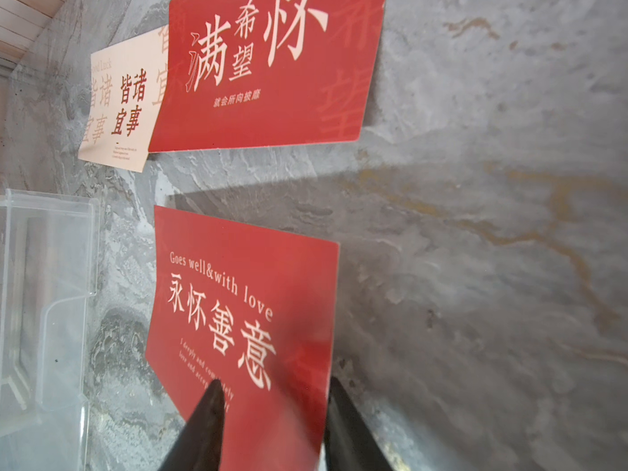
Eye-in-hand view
(1) Which object lies further away from the lens, the point at column 236, row 202 or the point at column 120, row 349?
Solution: The farther one is the point at column 120, row 349.
(2) Quick check: how far is the point at column 498, row 7 from the point at column 120, row 349?
Solution: Approximately 0.27 metres.
(3) the depth at the point at column 494, row 121?
Solution: Close to 0.09 metres.
(4) At what distance from the camera does the point at column 498, row 7 appear?
Solution: It's about 0.09 metres away.
(5) How much depth separates the point at column 376, row 344 from the point at column 231, row 212?
Solution: About 0.04 metres.
(6) Depth of the point at column 423, row 360 from the viewer?
Solution: 0.10 metres or so.
(7) If I drew a straight line from the point at column 376, row 344 to the point at column 231, row 212, how long would it be?
Solution: Close to 0.08 metres.
